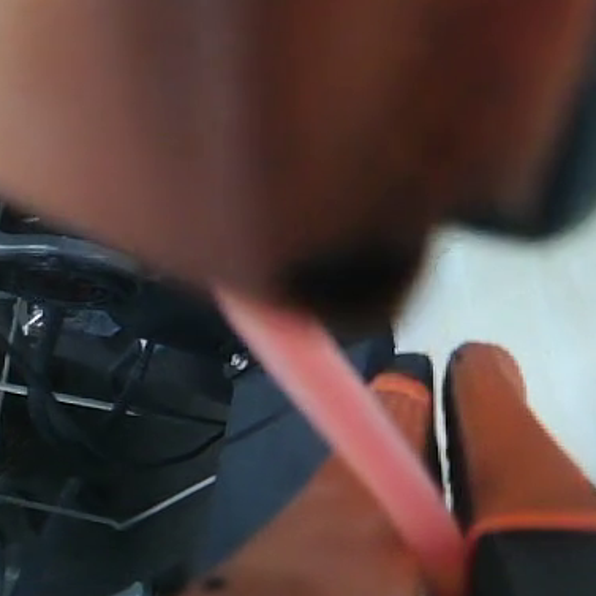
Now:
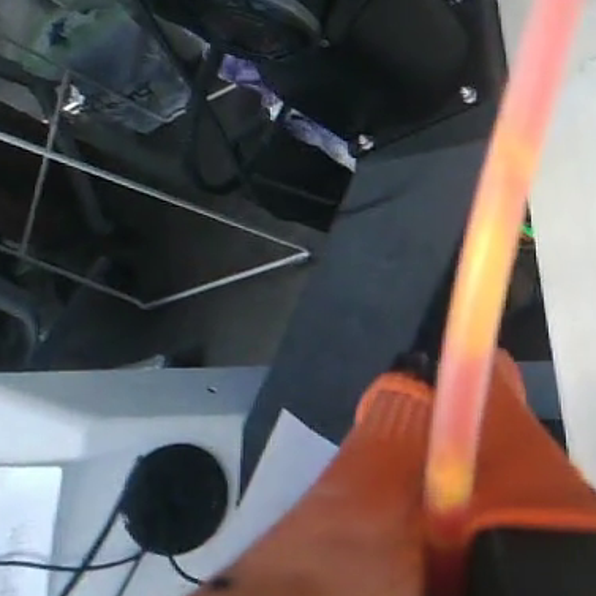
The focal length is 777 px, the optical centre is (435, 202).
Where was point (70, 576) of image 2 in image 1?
out of view
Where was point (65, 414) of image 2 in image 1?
out of view
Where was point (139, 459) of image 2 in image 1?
out of view
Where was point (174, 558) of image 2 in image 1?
out of view
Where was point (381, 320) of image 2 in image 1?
hidden
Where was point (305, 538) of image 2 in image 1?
on the gripper
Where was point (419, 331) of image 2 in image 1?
hidden
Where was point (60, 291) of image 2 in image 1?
[29, 525]
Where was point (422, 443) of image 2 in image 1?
on the gripper
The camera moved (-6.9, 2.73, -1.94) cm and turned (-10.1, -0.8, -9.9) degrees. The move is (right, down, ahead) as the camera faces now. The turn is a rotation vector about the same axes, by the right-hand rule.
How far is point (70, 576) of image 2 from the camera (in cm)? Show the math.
In image 1: out of view, so can't triangulate
Depth ≈ 48.1 cm
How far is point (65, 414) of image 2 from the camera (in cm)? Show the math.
In image 1: out of view, so can't triangulate
Depth ≈ 51.8 cm
